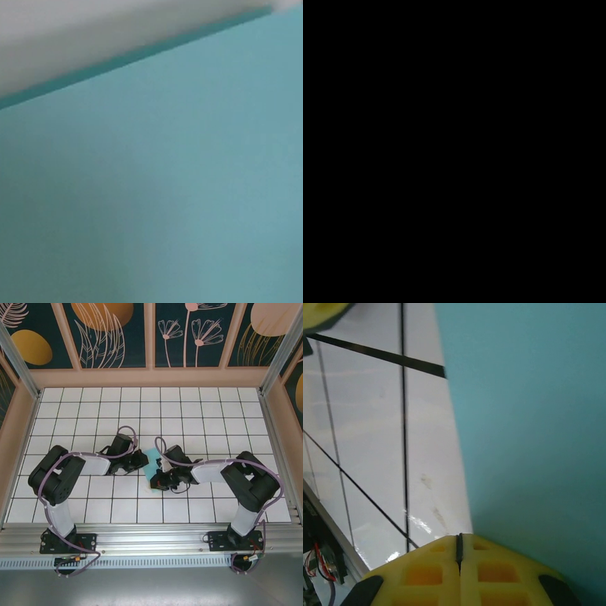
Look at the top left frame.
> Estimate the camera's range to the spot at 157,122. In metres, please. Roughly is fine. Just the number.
0.10
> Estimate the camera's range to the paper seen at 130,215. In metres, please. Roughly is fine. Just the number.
0.09
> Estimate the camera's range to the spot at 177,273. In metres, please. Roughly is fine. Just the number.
0.10
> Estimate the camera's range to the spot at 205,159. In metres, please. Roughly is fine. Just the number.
0.11
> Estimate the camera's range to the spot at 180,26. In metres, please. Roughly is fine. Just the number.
0.11
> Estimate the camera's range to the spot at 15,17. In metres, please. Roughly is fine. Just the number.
0.08
